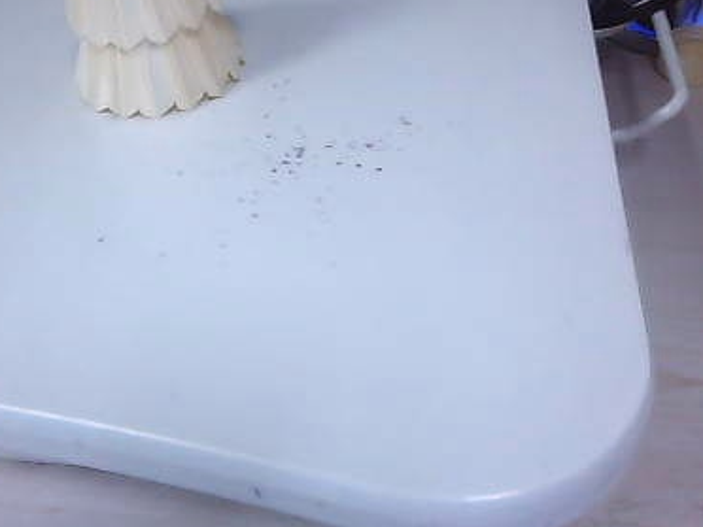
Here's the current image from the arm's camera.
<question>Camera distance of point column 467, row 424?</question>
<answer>Approx. 19.4cm</answer>
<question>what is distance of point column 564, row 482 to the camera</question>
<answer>Approx. 18.4cm</answer>
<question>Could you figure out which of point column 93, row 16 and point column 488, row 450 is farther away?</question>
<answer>Point column 93, row 16</answer>
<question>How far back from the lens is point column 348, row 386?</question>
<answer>Approx. 20.4cm</answer>
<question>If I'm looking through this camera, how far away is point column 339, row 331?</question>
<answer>Approx. 21.7cm</answer>
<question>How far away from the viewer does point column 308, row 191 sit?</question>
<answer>Approx. 26.2cm</answer>
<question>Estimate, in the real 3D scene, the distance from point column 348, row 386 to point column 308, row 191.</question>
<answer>Approx. 7.8cm</answer>
